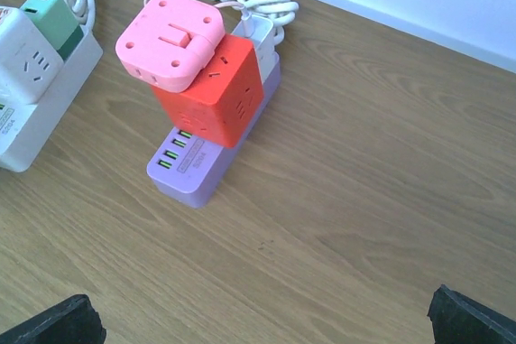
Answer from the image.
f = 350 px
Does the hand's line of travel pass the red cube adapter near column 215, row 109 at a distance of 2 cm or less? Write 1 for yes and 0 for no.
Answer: 0
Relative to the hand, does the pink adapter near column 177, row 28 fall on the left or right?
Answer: left
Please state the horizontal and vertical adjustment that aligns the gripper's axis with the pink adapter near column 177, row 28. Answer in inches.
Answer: left 2.3 and up 2.6
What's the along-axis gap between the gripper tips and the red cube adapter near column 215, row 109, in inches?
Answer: 6.4
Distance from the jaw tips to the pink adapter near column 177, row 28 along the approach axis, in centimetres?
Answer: 18.8
